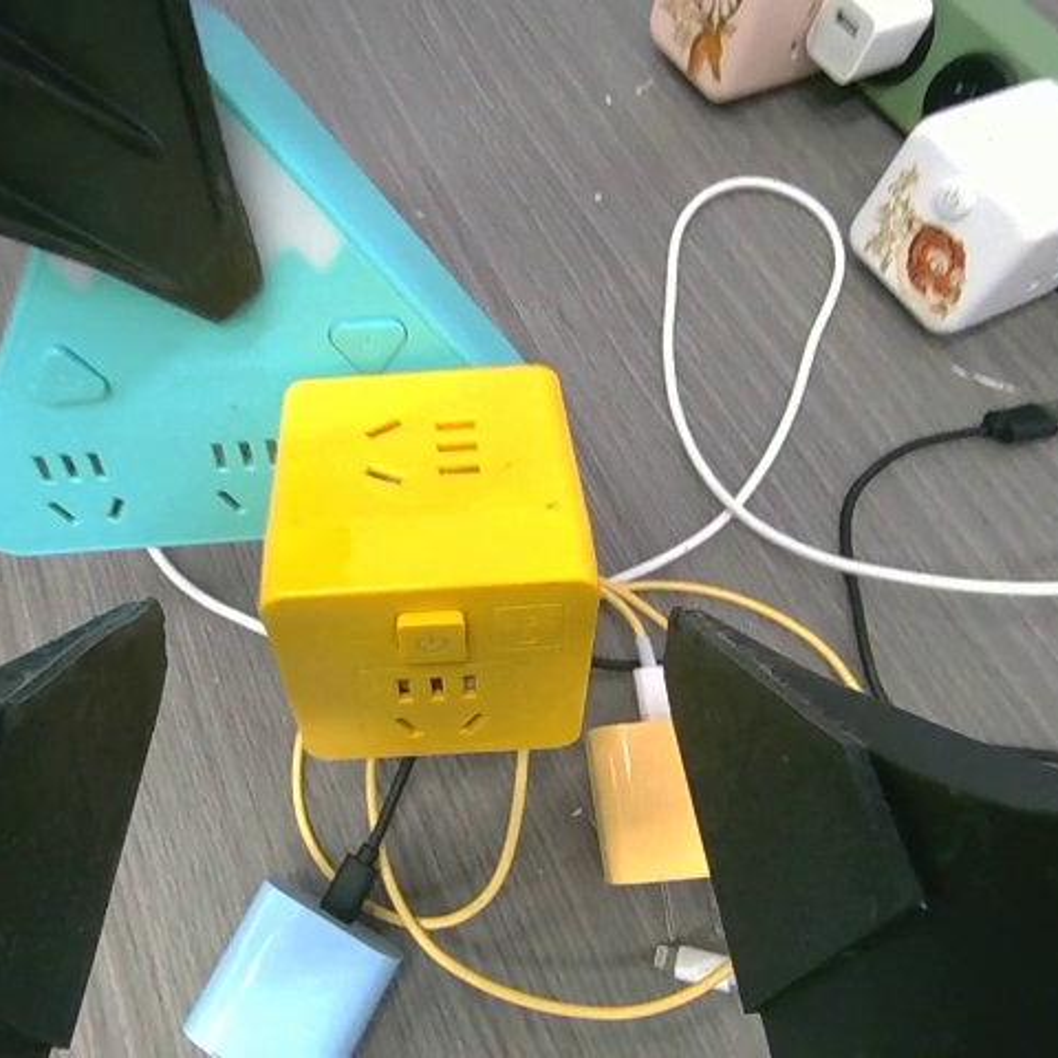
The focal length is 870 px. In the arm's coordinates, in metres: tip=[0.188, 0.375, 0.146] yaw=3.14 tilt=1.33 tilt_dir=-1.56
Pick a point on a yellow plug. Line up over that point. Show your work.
Yellow plug: at (433, 585)
Spot straight below the gripper: (408, 632)
Offset right in the picture ≈ 0.004 m
Offset up in the picture ≈ 0.003 m
Picture right, in the arm's axes = (cos(yaw), sin(yaw)) = (cos(3.14), sin(3.14)) = (-1.000, 0.002)
Picture up, in the arm's axes = (-sin(yaw), cos(yaw)) = (-0.002, -1.000)
Move = offset right · picture right + offset up · picture up = 0.004 · (-1.000, 0.002) + 0.003 · (-0.002, -1.000) = (-0.004, -0.003) m
Target = tip + move = (0.188, 0.375) + (-0.004, -0.003) = (0.184, 0.372) m
Length of the move = √((-0.004)² + (-0.003)²) = 0.005 m
Lined up already (within 0.02 m)? 0.005 < 0.02, so yes
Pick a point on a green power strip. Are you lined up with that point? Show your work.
Green power strip: at (986, 45)
Spot straight below the gripper: (408, 632)
Offset right in the picture ≈ 0.201 m
Offset up in the picture ≈ 0.244 m
Picture right, in the arm's axes = (cos(yaw), sin(yaw)) = (cos(3.14), sin(3.14)) = (-1.000, 0.002)
Picture up, in the arm's axes = (-sin(yaw), cos(yaw)) = (-0.002, -1.000)
Move = offset right · picture right + offset up · picture up = 0.201 · (-1.000, 0.002) + 0.244 · (-0.002, -1.000) = (-0.201, -0.244) m
Target = tip + move = (0.188, 0.375) + (-0.201, -0.244) = (-0.013, 0.131) m
Length of the move = √((-0.201)² + (-0.244)²) = 0.316 m
Lined up (within 0.02 m)? 0.316 ≥ 0.02, so no
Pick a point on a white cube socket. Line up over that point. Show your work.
White cube socket: at (1001, 192)
Spot straight below the gripper: (408, 632)
Offset right in the picture ≈ 0.179 m
Offset up in the picture ≈ 0.162 m
Picture right, in the arm's axes = (cos(yaw), sin(yaw)) = (cos(3.14), sin(3.14)) = (-1.000, 0.002)
Picture up, in the arm's axes = (-sin(yaw), cos(yaw)) = (-0.002, -1.000)
Move = offset right · picture right + offset up · picture up = 0.179 · (-1.000, 0.002) + 0.162 · (-0.002, -1.000) = (-0.179, -0.162) m
Target = tip + move = (0.188, 0.375) + (-0.179, -0.162) = (0.009, 0.213) m
Length of the move = √((-0.179)² + (-0.162)²) = 0.241 m
Lined up already (within 0.02 m)? 0.241 ≥ 0.02, so no
